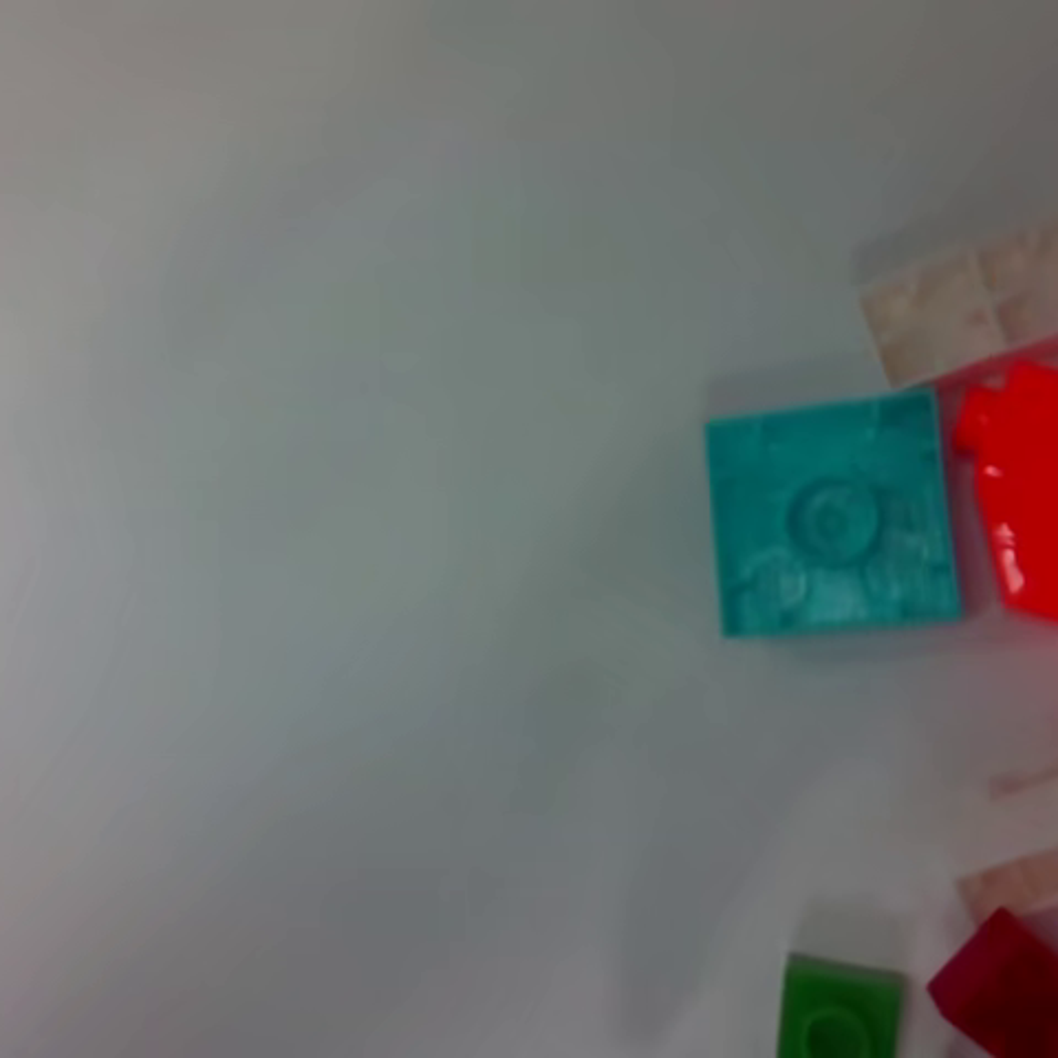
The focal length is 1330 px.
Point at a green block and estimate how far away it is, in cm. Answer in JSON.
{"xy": [840, 1017], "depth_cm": 18.3}
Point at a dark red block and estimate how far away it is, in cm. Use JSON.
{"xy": [1023, 999], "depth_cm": 17.3}
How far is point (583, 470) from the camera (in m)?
0.211
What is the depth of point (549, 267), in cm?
21.6
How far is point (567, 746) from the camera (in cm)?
20.7
